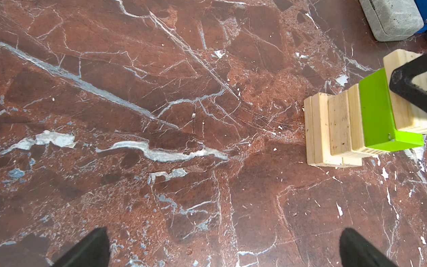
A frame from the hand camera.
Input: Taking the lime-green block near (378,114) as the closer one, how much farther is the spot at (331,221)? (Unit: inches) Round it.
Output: Close to 3 in.
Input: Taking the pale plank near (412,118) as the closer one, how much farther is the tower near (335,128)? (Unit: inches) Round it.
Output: Close to 3 in.
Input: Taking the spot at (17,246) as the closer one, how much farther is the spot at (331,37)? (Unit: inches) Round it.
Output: Close to 4 in.
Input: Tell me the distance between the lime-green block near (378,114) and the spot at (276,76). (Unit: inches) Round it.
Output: approx 5 in
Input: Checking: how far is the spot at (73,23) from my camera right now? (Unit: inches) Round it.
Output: Around 10 in.
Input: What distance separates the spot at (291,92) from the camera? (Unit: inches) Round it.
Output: Estimated at 11 in.
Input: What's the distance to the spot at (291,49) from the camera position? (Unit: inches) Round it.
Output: 12 in.
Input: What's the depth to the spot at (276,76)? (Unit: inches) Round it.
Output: 11 in from the camera.
